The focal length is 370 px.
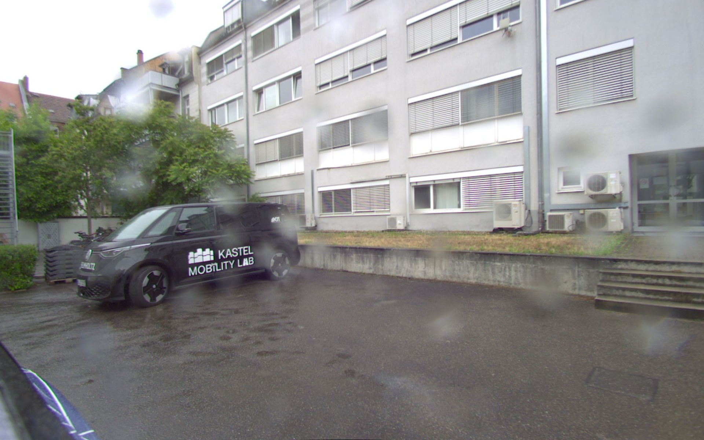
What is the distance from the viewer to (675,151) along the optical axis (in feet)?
34.9

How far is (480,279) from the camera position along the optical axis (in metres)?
7.33

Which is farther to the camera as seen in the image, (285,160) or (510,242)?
(285,160)

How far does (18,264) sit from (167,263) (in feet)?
15.1

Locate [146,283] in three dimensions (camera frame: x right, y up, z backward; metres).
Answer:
(-3.52, -1.11, -6.42)

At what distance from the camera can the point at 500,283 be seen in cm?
700

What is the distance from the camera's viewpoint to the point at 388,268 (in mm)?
8730

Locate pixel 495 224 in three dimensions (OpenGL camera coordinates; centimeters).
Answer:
(507, -20, -1246)

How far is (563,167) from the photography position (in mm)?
11091

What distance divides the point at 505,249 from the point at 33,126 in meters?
23.4

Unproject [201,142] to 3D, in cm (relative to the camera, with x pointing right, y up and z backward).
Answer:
(-750, 384, -1897)

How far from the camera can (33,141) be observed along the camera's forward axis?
19.2 meters

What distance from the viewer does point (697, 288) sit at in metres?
4.99

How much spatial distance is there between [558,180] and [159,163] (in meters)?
16.9

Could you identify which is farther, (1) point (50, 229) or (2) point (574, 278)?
(1) point (50, 229)

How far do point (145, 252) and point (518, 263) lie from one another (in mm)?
6817

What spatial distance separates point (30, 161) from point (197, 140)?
8660 millimetres

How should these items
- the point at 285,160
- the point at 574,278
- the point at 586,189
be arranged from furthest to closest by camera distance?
the point at 285,160 > the point at 586,189 > the point at 574,278

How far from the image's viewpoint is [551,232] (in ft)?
35.5

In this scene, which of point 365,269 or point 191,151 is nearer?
point 365,269

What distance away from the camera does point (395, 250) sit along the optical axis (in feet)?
28.3

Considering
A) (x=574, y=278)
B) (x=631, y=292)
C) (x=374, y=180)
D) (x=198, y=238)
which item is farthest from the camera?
(x=374, y=180)

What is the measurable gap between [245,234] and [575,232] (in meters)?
9.00
